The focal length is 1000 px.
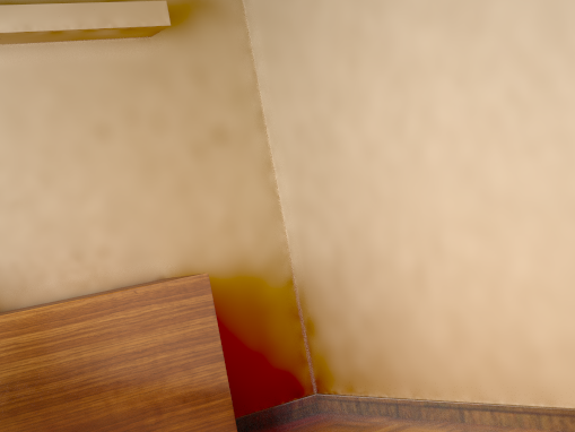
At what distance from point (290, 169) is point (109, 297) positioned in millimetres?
1432

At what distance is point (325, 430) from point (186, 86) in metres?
1.95

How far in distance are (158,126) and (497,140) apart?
187 centimetres

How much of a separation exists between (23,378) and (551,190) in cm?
234

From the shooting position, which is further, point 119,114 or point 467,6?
point 119,114

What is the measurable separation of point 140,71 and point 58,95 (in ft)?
1.60

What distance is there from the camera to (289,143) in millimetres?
5469

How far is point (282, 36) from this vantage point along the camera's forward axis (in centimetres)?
538

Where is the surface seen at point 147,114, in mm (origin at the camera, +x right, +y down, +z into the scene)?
(-735, -531, 5219)

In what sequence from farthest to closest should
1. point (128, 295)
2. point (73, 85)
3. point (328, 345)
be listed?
point (328, 345) → point (73, 85) → point (128, 295)

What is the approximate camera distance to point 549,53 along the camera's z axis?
13.0 feet

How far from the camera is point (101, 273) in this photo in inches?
196

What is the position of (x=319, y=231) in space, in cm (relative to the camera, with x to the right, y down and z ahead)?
(17, 8, 537)

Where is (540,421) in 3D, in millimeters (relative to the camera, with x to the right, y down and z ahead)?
(1077, 873, 4269)

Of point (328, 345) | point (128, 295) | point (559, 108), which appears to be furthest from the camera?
point (328, 345)

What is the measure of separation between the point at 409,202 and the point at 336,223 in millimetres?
594

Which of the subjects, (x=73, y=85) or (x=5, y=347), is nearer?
(x=5, y=347)

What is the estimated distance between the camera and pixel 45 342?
170 inches

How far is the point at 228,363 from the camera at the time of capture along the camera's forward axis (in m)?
5.32

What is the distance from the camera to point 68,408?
435 cm

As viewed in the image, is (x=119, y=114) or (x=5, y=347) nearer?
(x=5, y=347)

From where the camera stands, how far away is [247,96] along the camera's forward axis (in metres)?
5.58

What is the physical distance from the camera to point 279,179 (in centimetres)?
560
